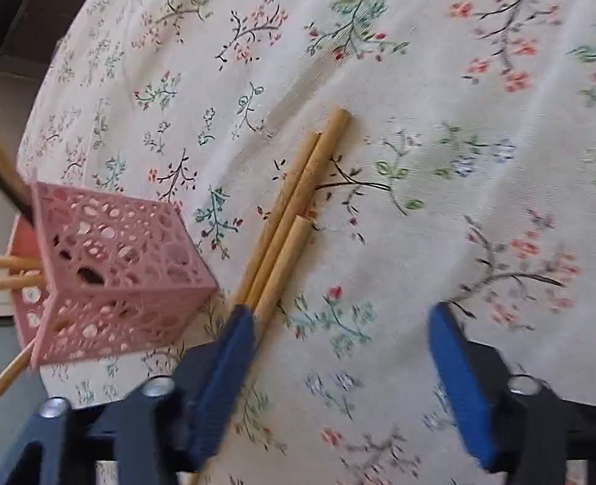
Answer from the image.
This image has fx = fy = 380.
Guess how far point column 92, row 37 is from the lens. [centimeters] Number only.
32.3

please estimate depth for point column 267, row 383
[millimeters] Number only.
197

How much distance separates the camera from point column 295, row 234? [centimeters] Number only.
18.1

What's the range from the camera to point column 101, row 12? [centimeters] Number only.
31.6

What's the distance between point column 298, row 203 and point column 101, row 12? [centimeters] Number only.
34.4

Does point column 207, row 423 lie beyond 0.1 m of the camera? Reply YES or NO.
NO

